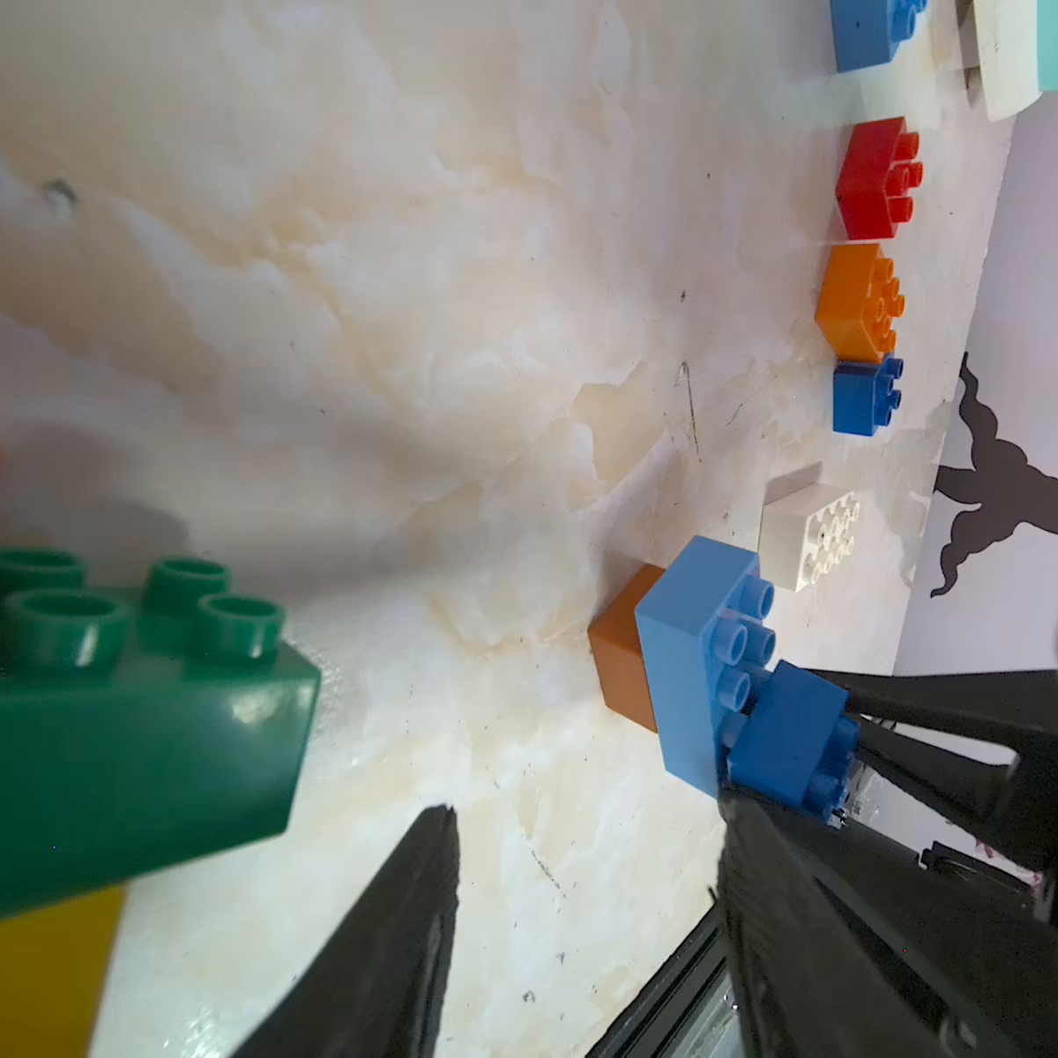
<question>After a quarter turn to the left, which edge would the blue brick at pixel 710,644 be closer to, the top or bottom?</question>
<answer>top</answer>
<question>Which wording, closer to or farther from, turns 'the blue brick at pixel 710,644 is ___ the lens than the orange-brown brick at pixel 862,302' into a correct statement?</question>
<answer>closer to</answer>
